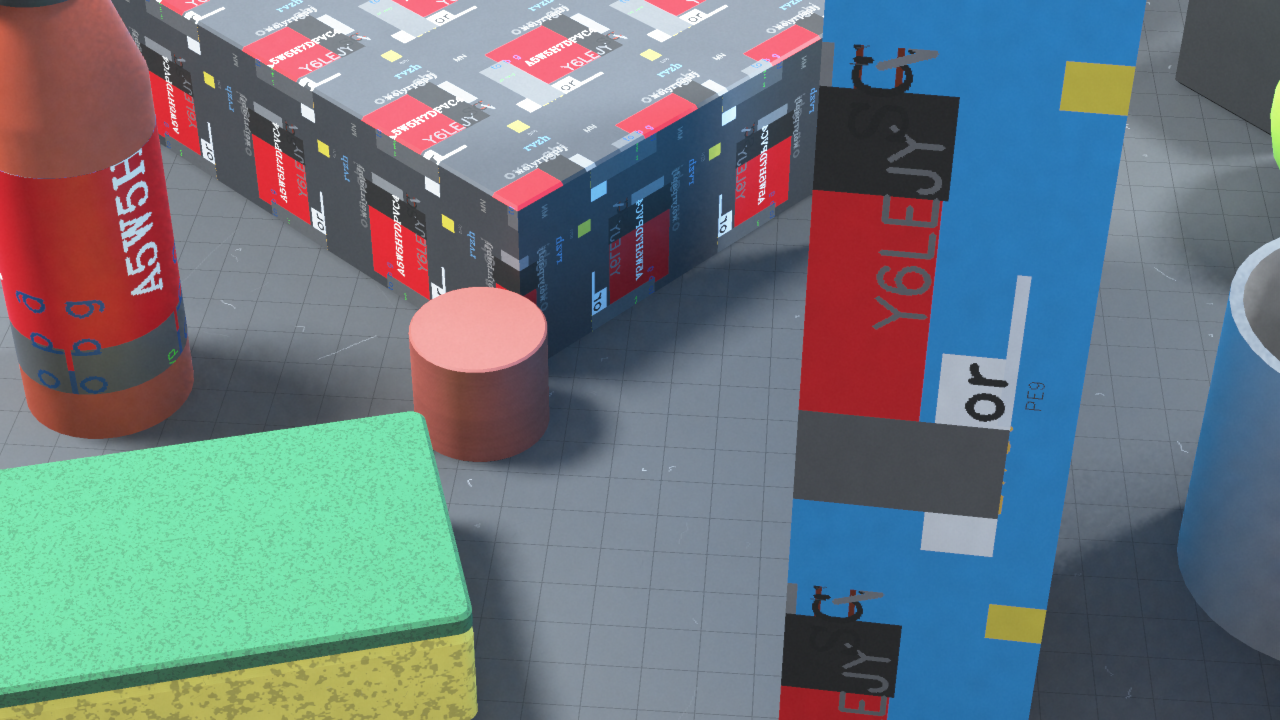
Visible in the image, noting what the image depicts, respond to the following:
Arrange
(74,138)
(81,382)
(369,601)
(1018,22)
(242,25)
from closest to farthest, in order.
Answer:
1. (1018,22)
2. (369,601)
3. (74,138)
4. (81,382)
5. (242,25)

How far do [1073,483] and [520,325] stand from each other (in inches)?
5.75

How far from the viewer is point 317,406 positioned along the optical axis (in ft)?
1.992

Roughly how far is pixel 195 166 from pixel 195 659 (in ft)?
0.796

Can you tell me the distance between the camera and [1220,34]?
2.331ft

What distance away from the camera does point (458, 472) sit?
587 mm

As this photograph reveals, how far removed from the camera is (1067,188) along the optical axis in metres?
0.416

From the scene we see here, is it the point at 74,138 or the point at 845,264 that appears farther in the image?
the point at 74,138

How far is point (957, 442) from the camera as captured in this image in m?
0.456

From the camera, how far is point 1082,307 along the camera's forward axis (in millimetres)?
432

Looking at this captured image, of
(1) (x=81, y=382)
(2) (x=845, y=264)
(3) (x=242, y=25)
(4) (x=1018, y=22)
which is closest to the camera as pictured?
(4) (x=1018, y=22)

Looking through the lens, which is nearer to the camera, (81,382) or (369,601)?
(369,601)

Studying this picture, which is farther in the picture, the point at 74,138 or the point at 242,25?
the point at 242,25

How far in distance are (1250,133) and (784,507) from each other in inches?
9.05

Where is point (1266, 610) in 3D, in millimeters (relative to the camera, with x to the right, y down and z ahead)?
(145, 58, 532)

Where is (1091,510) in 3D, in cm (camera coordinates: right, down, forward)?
(11.3, 3.8, 57.8)

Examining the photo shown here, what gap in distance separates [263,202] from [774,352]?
16.1 centimetres

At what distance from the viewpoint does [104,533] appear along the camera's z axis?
1.700ft

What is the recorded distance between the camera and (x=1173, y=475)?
588 mm

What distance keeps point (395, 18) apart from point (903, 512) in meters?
0.257

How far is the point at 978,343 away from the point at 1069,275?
2.3 cm

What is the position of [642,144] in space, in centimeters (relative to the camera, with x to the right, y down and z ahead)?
(0.1, -5.7, 61.0)

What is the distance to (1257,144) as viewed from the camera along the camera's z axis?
707mm
